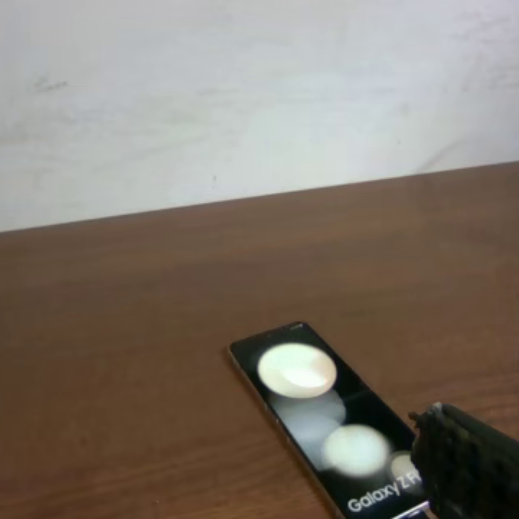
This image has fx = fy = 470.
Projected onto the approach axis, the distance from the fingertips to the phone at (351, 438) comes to 13.8 cm.
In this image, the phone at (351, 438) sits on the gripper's right.
